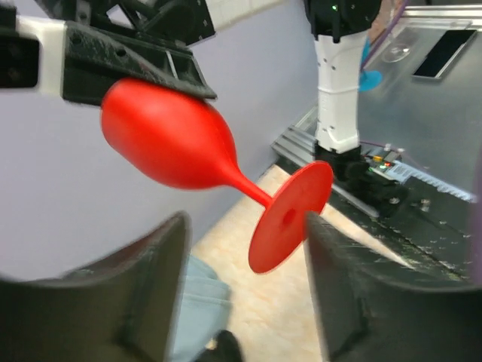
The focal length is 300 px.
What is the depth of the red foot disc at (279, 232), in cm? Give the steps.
Actual size ≈ 7.0 cm
Endpoints: (256, 272), (322, 162)
Size in the image = √((322 − 256)² + (272 − 162)²) = 128 px
Distance = focal length × actual size / size in the image = 300 × 7.0 / 128 = 16.4 cm
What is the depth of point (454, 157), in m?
0.560
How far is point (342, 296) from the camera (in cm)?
9.3
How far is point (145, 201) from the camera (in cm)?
77.7
